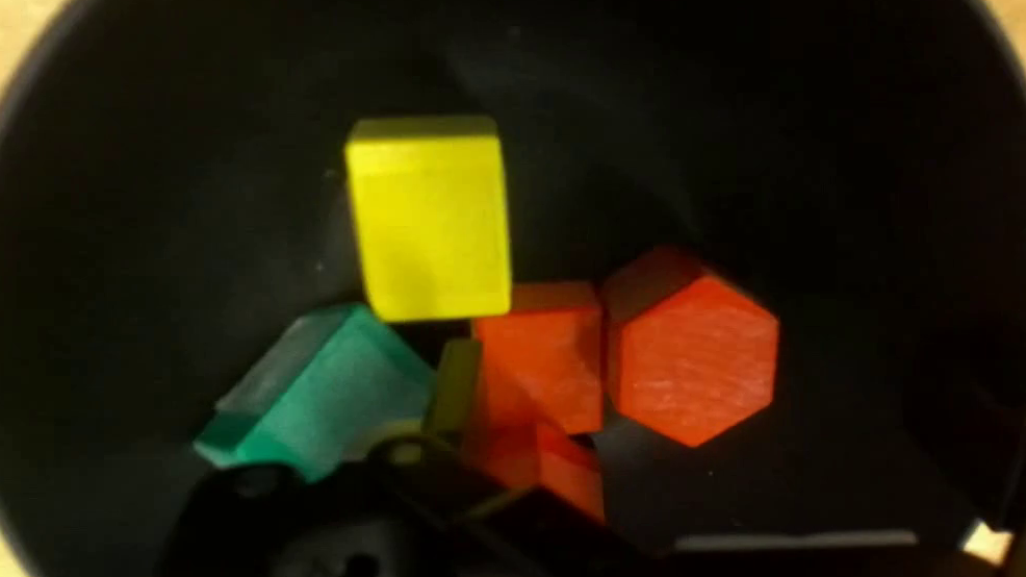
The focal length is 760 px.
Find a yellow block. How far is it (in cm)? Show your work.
Pixel: (422, 159)
Endpoints: (355, 223), (506, 211)
Span in the image = sqrt((506 - 355)**2 + (223 - 211)**2) = 151 px
True span ~ 2.9 cm
Depth = focal length * true span / span in the image = 760 * 2.9 / 151 = 14.6 cm
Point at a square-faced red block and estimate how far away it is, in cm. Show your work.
Pixel: (542, 339)
Endpoints: (537, 284), (539, 420)
Span in the image = sqrt((539 - 537)**2 + (420 - 284)**2) = 136 px
True span ~ 3.2 cm
Depth = focal length * true span / span in the image = 760 * 3.2 / 136 = 17.9 cm
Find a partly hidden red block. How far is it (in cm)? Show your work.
Pixel: (691, 333)
Endpoints: (601, 294), (759, 409)
Span in the image = sqrt((759 - 601)**2 + (409 - 294)**2) = 195 px
True span ~ 4.4 cm
Depth = focal length * true span / span in the image = 760 * 4.4 / 195 = 17.1 cm
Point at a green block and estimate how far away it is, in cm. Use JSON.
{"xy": [339, 380], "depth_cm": 16.6}
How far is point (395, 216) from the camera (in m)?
0.146
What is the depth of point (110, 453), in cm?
14.7
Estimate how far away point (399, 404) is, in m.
0.175
